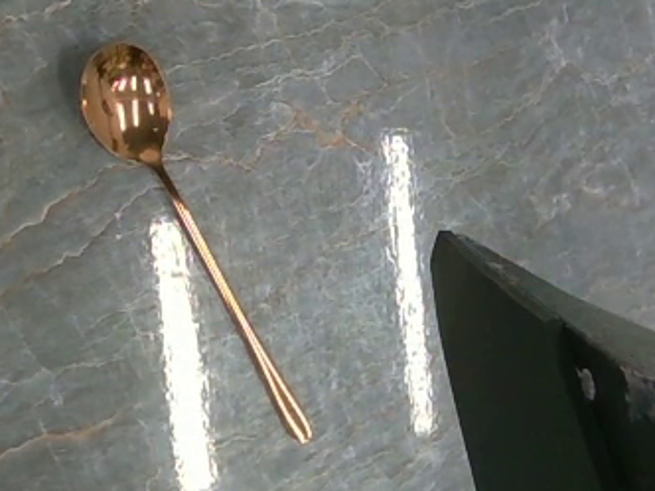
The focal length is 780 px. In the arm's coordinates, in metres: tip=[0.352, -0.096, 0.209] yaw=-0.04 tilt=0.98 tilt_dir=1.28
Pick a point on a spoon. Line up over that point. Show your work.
Spoon: pixel (125, 101)
Spot straight below the gripper: (56, 226)
Gap right in the picture ≈ 0.024 m
Gap up in the picture ≈ 0.052 m
Picture right, in the arm's axes = (cos(yaw), sin(yaw)) = (cos(-0.04), sin(-0.04)) = (0.999, -0.040)
Picture up, in the arm's axes = (-sin(yaw), cos(yaw)) = (0.040, 0.999)
Move = gap right × picture right + gap up × picture up = 0.024 × (0.999, -0.040) + 0.052 × (0.040, 0.999) = (0.026, 0.051) m
New position = tip + move = (0.352, -0.096) + (0.026, 0.051) = (0.378, -0.045) m
Length of the move = √(0.026² + 0.051²) = 0.057 m
Lined up to begin with (within 0.02 m)? 0.057 ≥ 0.02, so no
